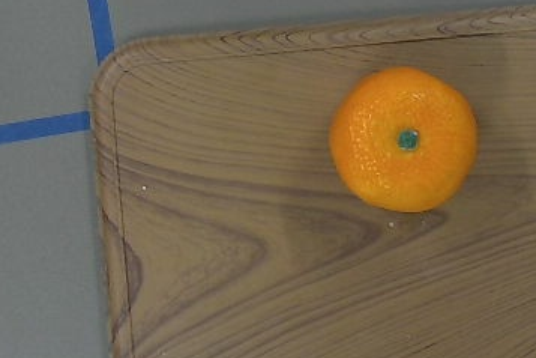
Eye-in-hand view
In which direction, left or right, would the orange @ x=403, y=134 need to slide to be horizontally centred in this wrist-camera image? Left
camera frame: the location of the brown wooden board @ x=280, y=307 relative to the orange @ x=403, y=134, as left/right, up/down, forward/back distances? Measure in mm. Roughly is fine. 60 mm to the left, 93 mm down and 46 mm forward
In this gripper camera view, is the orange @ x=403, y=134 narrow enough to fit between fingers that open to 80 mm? Yes
